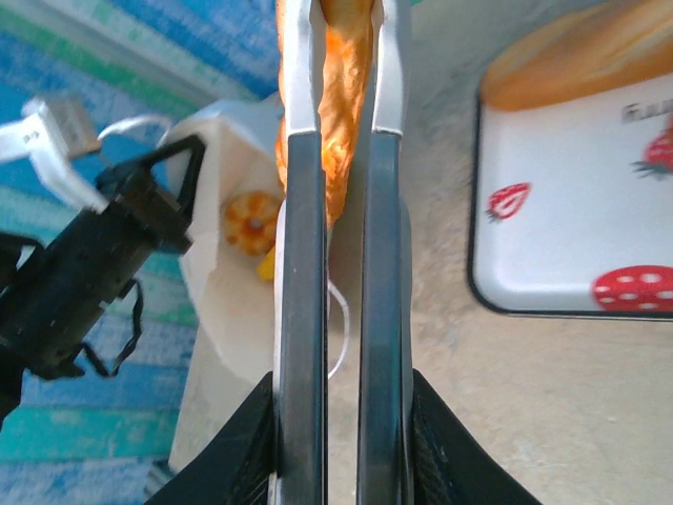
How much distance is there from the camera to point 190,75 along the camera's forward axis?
832 millimetres

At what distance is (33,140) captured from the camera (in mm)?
253

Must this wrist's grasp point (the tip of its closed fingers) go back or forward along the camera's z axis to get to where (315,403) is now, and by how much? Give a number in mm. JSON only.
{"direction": "back", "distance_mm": 22}

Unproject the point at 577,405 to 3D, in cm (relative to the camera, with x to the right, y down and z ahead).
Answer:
(17.5, 11.3, 29.6)

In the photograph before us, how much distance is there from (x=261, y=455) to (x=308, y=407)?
15 mm

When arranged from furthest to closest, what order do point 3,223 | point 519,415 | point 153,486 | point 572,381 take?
point 153,486 > point 3,223 > point 519,415 > point 572,381

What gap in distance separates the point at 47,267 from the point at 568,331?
0.373m

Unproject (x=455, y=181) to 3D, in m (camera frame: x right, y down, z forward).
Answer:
(0.125, -0.072, 0.432)

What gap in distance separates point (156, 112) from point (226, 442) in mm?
879

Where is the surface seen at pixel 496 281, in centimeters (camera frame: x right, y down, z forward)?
(14.1, 2.8, 36.1)

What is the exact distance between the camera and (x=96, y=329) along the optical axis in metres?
0.712

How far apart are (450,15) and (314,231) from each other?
0.535 m

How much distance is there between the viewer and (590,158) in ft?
1.101

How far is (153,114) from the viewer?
2.654 feet

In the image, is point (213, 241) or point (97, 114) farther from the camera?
point (97, 114)

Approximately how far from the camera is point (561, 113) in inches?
14.29

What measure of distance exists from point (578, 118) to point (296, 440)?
1.264 feet

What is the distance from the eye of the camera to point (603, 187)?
0.322 m

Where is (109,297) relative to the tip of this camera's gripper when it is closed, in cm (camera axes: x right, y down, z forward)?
(-16.1, 0.1, 19.3)

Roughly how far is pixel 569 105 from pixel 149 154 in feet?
1.166

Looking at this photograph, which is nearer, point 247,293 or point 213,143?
point 213,143

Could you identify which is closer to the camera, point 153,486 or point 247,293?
point 247,293

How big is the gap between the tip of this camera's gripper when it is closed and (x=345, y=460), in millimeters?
389

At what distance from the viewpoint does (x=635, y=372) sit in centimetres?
27.7

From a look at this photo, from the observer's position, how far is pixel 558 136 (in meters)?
0.359

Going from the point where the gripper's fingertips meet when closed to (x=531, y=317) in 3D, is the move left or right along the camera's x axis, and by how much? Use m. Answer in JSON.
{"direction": "right", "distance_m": 0.155}

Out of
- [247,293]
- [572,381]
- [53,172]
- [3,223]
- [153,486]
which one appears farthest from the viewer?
[153,486]
